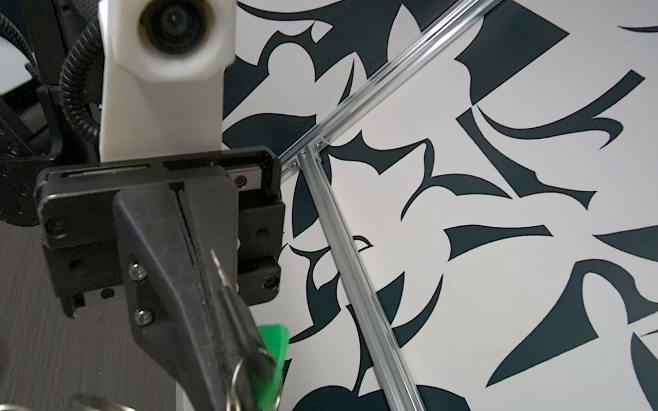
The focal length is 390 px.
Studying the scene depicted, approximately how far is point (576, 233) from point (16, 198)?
537 mm

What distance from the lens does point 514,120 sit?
60.3cm

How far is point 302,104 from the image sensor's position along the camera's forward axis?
0.760m

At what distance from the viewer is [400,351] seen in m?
0.538

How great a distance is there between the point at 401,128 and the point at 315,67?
18.0cm

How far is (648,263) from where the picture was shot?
0.455 metres

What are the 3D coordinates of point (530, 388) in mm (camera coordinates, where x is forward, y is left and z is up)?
(457, -199, -177)

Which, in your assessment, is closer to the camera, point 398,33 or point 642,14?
point 642,14

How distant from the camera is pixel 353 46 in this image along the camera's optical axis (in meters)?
0.718

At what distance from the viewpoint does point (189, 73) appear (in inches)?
4.83

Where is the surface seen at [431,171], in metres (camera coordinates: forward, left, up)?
(0.639, -0.144, 0.047)

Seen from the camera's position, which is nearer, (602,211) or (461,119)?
(602,211)

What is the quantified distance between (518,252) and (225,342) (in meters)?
0.482

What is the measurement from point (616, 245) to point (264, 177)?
43.5 cm

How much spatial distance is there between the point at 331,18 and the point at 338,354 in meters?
0.502

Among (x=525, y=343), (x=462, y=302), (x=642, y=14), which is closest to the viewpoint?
(x=525, y=343)

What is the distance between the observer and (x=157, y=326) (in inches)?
5.53

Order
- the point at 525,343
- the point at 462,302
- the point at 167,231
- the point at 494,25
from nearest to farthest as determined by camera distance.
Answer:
the point at 167,231 → the point at 525,343 → the point at 462,302 → the point at 494,25

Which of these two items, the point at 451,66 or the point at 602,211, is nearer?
the point at 602,211

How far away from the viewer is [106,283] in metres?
0.156

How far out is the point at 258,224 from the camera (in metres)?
0.182

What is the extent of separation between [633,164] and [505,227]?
5.13 inches

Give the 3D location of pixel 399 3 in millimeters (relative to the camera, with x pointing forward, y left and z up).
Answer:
(692, -105, 311)
